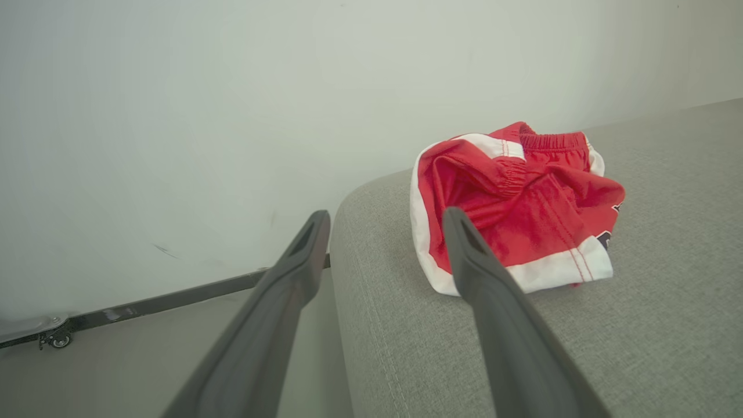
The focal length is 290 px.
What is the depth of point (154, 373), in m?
0.623
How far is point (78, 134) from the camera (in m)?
0.547
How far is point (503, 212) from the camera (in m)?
0.233
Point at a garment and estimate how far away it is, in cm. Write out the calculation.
Pixel: (519, 177)
Endpoints: (412, 226), (623, 189)
Size in the image = √((623 − 412)² + (226 − 189)²) = 214 px
Real size ≈ 17.5 cm
Depth = focal length × real size ÷ size in the image = 290 × 17.5 ÷ 214 = 23.7 cm
